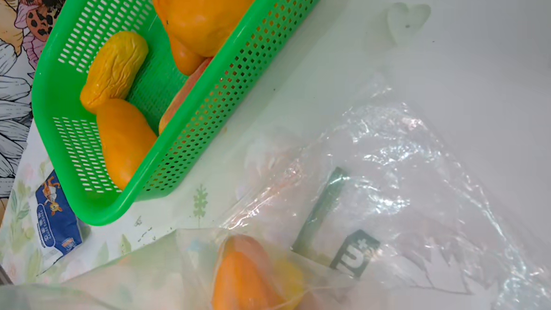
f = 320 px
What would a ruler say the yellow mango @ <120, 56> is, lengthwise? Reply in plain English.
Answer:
In real life, the yellow mango @ <120, 56> is about 4.5 in long.
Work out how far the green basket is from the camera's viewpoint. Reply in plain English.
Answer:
The scene depth at the green basket is 16.2 in.
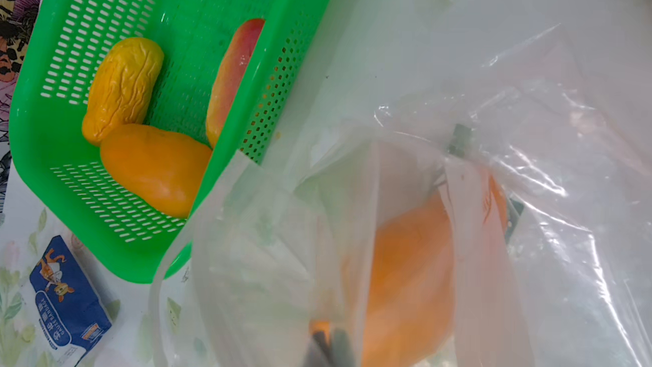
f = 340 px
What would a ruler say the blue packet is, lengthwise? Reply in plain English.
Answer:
In real life, the blue packet is about 4.9 in long.
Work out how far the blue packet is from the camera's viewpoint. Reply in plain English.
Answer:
The scene depth at the blue packet is 14.2 in.
